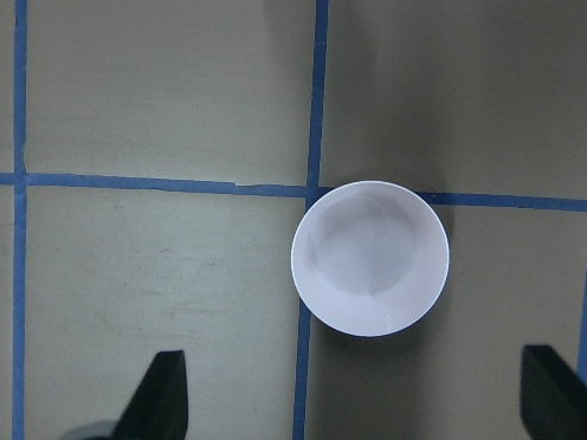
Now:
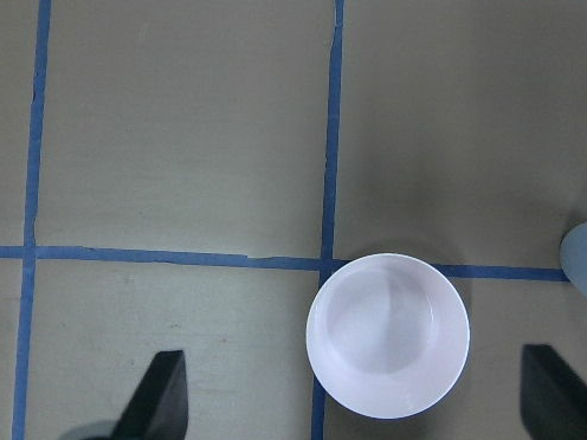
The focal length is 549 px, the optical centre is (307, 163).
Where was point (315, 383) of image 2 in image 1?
[301, 304]
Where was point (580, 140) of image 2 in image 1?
[569, 69]
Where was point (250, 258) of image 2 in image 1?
[237, 185]
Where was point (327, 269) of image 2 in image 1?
[312, 195]
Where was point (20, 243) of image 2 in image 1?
[11, 170]
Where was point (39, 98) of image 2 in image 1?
[21, 24]
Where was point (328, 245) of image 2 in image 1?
[314, 173]
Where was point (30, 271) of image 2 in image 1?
[21, 197]
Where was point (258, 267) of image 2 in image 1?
[245, 194]
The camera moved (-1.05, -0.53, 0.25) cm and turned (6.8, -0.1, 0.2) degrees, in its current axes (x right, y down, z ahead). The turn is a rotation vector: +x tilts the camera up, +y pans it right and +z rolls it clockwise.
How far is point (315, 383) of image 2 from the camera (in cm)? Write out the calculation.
In image 1: (301, 304)
Lens distortion: small
With the camera's turn undone = (301, 304) rotated by (-6.8, 0.1, -0.2) degrees = (302, 376)
Parallax in x = 302 - 315 = -13 px
Pixels from centre = 302 - 307 = -5 px
Depth = (focal length * move right - pixels from centre * move ahead) / parallax = (549 * (-1.05) - (-5) * 0.25) / (-13) = (-576.45 - (-1.25)) / (-13) = -575.2 / (-13) = 44.2 cm
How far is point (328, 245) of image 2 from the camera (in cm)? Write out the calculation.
In image 1: (314, 173)
Lens distortion: small
With the camera's turn undone = (314, 173) rotated by (-6.8, 0.1, -0.2) degrees = (315, 239)
Parallax in x = 315 - 328 = -13 px
Pixels from centre = 315 - 307 = 8 px
Depth = (focal length * move right - pixels from centre * move ahead) / parallax = (549 * (-1.05) - 8 * 0.25) / (-13) = (-576.45 - 2) / (-13) = -578.45 / (-13) = 44.5 cm
